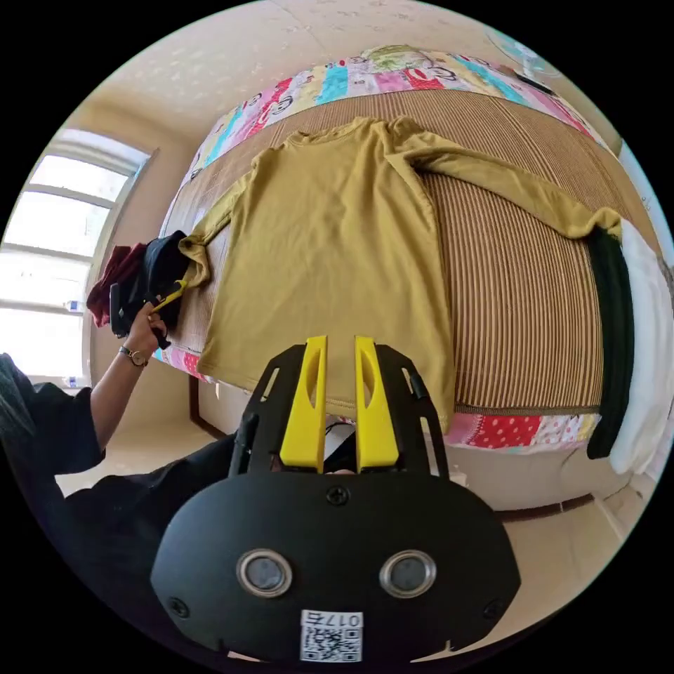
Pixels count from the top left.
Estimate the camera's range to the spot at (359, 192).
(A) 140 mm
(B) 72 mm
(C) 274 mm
(C)
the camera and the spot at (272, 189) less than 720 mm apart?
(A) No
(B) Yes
(B)
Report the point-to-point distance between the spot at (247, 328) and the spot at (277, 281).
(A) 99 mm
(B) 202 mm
(A)
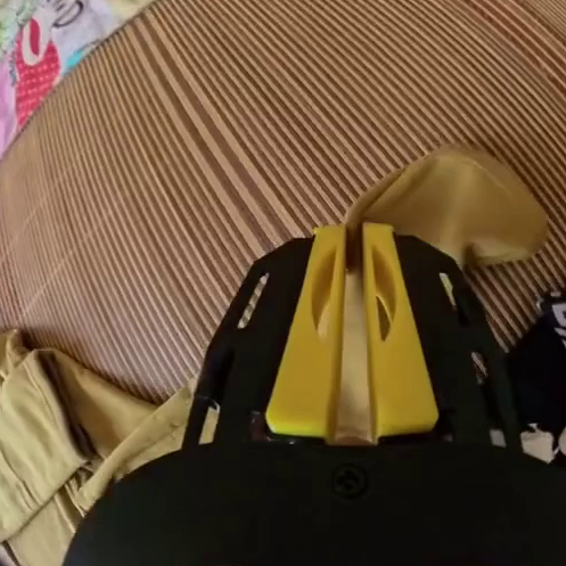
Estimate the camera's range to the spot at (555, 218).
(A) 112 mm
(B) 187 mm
(B)
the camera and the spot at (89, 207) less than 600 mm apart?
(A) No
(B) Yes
(B)
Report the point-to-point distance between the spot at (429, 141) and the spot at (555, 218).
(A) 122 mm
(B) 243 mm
(A)
